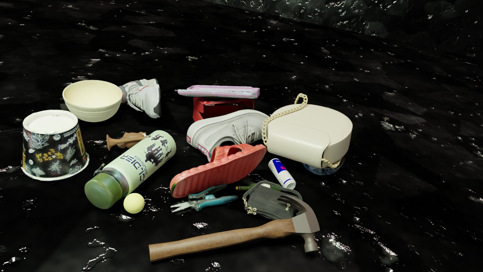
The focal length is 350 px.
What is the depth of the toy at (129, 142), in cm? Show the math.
Edges: (106, 140), (146, 136)
Real span parallel to the image plane ≈ 10.1 cm
Apparent span = √((146 − 106)² + (140 − 136)²) = 40 px
Depth = focal length × real span / apparent span = 350 × 10.1 / 40 = 88.4 cm
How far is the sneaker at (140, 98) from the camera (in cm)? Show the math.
Edges: (122, 98), (160, 98)
Real span parallel to the image plane ≈ 11.3 cm
Apparent span = 160 − 122 = 38 px
Depth = focal length × real span / apparent span = 350 × 11.3 / 38 = 104.1 cm
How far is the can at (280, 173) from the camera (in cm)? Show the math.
Edges: (271, 159), (293, 189)
Real span parallel to the image plane ≈ 9.1 cm
Apparent span = √((293 − 271)² + (189 − 159)²) = 37 px
Depth = focal length × real span / apparent span = 350 × 9.1 / 37 = 86.1 cm
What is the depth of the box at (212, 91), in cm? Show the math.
Edges: (176, 90), (259, 93)
Real span parallel to the image plane ≈ 23.6 cm
Apparent span = √((259 − 176)² + (93 − 90)²) = 83 px
Depth = focal length × real span / apparent span = 350 × 23.6 / 83 = 99.5 cm
